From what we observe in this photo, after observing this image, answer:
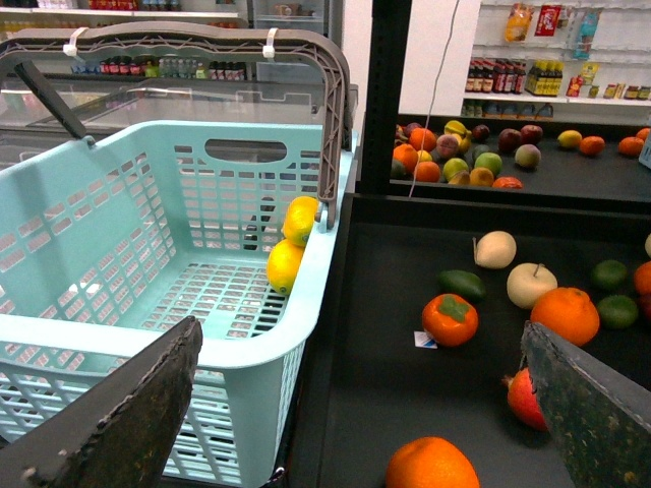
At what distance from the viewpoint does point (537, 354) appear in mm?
95

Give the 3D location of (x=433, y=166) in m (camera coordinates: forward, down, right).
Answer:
(1.184, -0.240, 0.319)

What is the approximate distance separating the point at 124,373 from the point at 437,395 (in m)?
0.570

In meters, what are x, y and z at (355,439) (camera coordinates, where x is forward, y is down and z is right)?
(0.517, 0.245, 0.040)

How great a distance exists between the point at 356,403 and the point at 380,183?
570 mm

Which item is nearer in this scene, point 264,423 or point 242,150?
point 264,423

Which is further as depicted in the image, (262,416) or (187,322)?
(262,416)

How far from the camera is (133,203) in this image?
47.9cm

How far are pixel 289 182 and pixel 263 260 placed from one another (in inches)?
4.75

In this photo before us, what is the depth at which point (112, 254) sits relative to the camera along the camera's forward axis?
44.1 centimetres

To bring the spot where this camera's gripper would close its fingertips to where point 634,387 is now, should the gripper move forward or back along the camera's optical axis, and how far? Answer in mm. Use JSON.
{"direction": "back", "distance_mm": 26}

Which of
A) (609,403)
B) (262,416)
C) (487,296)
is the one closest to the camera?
(609,403)

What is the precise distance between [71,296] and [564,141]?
5.621 ft

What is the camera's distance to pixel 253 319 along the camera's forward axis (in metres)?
0.473

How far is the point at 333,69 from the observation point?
0.891ft

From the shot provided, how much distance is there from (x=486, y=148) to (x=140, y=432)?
4.821ft

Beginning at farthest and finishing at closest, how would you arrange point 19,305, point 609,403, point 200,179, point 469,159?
point 469,159, point 200,179, point 19,305, point 609,403

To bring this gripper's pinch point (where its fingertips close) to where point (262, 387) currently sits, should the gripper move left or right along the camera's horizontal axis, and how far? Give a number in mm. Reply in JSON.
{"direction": "left", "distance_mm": 42}

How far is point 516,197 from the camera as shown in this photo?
3.367ft

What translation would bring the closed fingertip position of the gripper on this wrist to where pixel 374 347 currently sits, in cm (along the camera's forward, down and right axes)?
(55.3, 13.8, 7.2)

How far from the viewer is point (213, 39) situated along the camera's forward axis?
0.278 metres

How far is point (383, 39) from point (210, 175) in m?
0.508

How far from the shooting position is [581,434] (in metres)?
0.081

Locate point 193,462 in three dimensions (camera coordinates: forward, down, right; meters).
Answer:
(0.292, 0.155, -0.095)

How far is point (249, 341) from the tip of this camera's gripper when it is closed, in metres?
0.095

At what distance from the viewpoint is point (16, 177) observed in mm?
335

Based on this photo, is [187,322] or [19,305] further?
[19,305]
